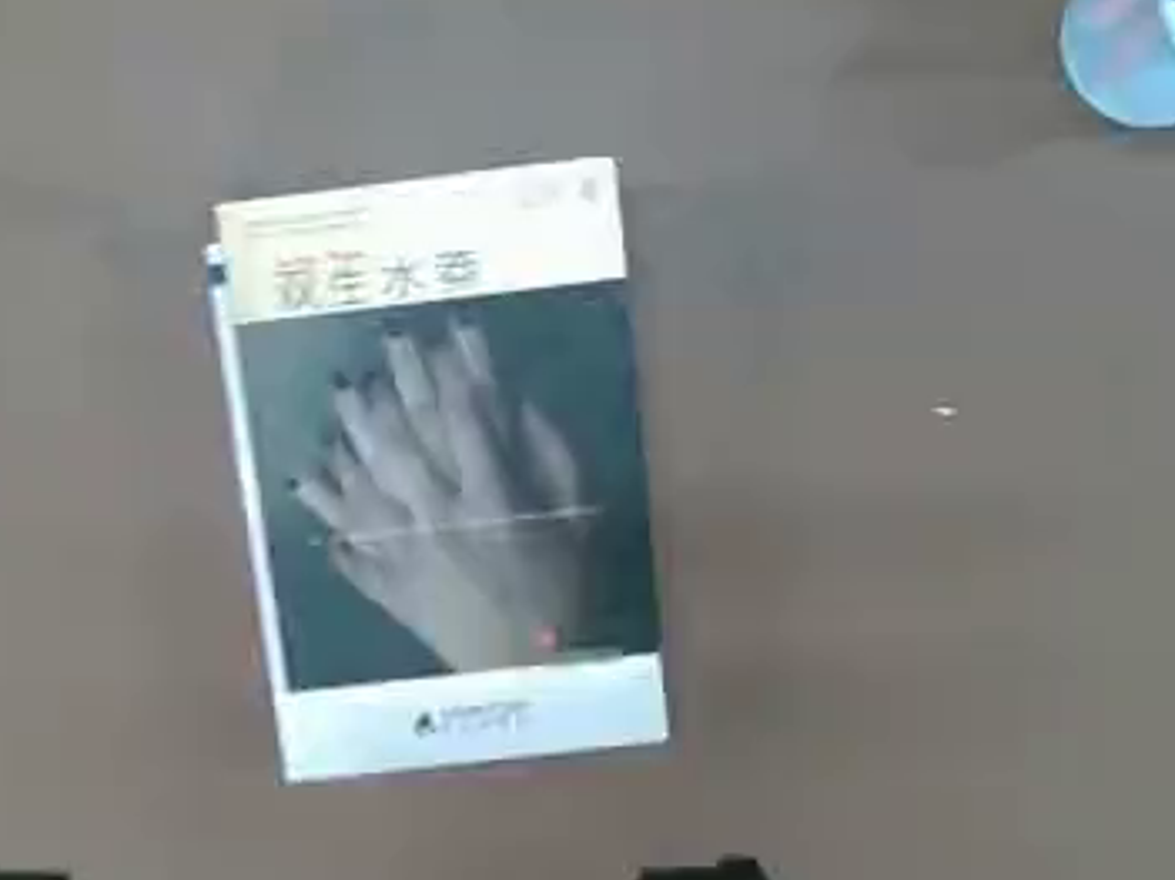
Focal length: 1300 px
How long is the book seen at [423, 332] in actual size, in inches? roughly 10.0in
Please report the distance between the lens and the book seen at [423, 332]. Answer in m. roughly 0.547m
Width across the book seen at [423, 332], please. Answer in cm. roughly 17.3cm
